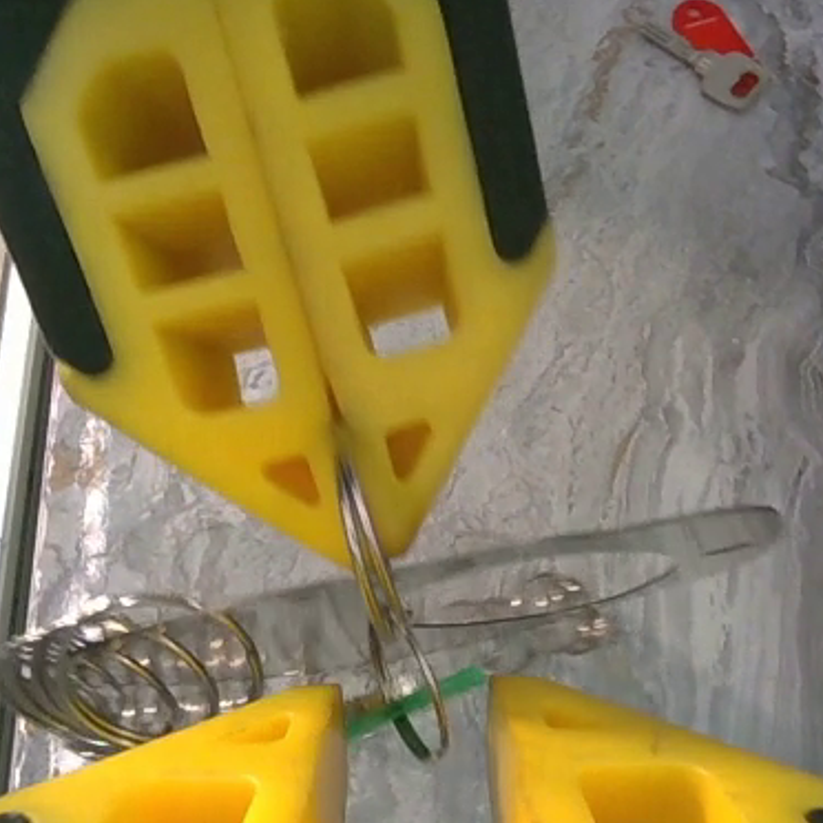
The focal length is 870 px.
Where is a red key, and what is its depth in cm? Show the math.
Location: (698, 18)
Edge pixels: (678, 4), (745, 55)
Apparent size = sqrt((745 - 678)^2 + (55 - 4)^2) = 84 px
Real size: about 3.5 cm
Distance = focal length * real size / apparent size = 870 * 3.5 / 84 = 36.2 cm
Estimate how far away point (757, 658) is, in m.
0.25
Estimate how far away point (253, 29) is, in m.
0.08
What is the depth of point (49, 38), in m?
0.08
